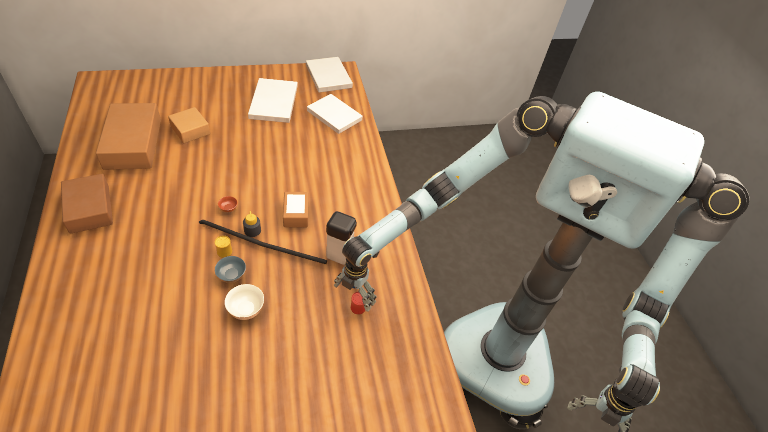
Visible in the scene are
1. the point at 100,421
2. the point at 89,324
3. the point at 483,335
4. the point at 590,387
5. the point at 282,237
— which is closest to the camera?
the point at 100,421

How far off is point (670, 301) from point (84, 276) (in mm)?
1747

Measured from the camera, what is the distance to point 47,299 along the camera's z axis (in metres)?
1.608

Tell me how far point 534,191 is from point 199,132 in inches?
80.45

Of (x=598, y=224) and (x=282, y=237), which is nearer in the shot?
(x=598, y=224)

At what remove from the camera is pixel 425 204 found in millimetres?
1490

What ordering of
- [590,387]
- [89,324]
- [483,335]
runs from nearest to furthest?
[89,324] < [483,335] < [590,387]

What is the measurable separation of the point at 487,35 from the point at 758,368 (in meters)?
2.194

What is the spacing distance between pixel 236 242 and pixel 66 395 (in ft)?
2.198

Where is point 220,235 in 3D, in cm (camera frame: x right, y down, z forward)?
(-58.4, 7.0, 183.6)

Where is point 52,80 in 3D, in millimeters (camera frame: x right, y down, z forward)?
(-1726, -705, 2675)

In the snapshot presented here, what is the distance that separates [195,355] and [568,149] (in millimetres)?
1211

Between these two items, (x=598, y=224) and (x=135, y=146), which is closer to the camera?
(x=598, y=224)

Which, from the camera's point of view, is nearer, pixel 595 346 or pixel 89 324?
pixel 89 324

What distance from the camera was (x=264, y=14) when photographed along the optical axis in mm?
2658

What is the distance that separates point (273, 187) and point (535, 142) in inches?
85.26

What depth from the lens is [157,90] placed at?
2.320m

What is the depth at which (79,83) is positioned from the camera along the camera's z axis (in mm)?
2295

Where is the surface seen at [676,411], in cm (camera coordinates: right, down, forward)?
(135.5, 90.5, 238.0)

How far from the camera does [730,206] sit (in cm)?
120.2

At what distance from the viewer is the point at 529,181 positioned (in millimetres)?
3284

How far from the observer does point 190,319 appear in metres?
1.614

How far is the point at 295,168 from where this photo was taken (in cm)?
209.2
